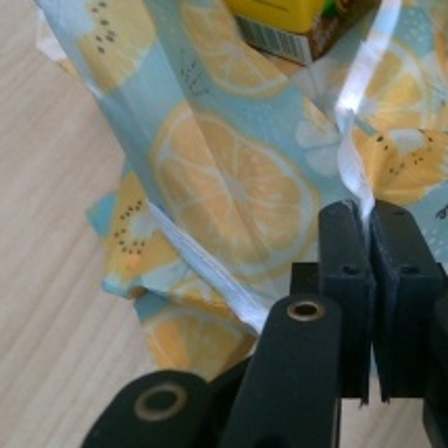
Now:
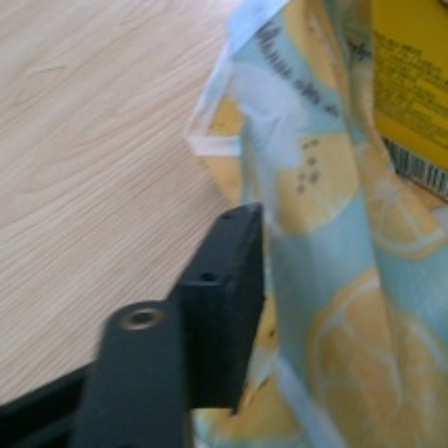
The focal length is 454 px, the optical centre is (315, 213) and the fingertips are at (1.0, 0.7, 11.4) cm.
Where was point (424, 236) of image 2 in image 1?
[268, 81]
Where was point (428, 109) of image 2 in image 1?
out of view
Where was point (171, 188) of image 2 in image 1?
[67, 109]
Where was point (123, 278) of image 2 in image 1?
[39, 193]
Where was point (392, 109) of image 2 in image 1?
out of view
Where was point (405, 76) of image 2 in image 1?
out of view
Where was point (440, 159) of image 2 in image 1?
[281, 22]
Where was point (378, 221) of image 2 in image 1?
[224, 72]
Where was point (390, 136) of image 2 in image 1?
[240, 13]
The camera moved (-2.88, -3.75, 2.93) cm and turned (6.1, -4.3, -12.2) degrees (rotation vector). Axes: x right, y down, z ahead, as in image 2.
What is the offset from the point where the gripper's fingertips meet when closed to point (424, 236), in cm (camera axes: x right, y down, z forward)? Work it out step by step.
Same point in image 1: (268, 81)
Lens distortion: small
Corrected for the turn = (268, 81) rotated by (-6.1, 4.3, 12.2) degrees = (326, 129)
Disparity in y = 129 - 236 = -107 px
Pixels from centre = 129 - 213 = -84 px
Depth = (focal length * move down - pixels from centre * move ahead) / disparity = (454 * (-3.75) - (-84) * 2.93) / (-107) = (-1702.5 - (-246.12)) / (-107) = -1456.38 / (-107) = 13.6 cm
Right of the camera = (x - centre x) * depth / focal length = (424 - 315) * 13.6 / 454 = 3.3 cm
Down from the camera = (y - centre y) * depth / focal length = (236 - 213) * 13.6 / 454 = 0.7 cm
Offset = (right, down, depth) - fingertips = (3.3, 0.7, 13.6) - (1.0, 0.7, 11.4) = (2.3, 0.0, 2.2) cm
Is that point where the fingertips would close? no
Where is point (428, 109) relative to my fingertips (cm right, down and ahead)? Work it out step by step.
Same point in image 1: out of view, so can't triangulate
Estimated depth ~ 14.1 cm
Right of the camera = (x - centre x) * depth / focal length = (428 - 315) * 14.1 / 454 = 3.5 cm
Down from the camera = (y - centre y) * depth / focal length = (109 - 213) * 14.1 / 454 = -3.2 cm
Offset = (right, down, depth) - fingertips = (3.5, -3.2, 14.1) - (1.0, 0.7, 11.4) = (2.5, -3.9, 2.7) cm
Is that point where the fingertips would close? no
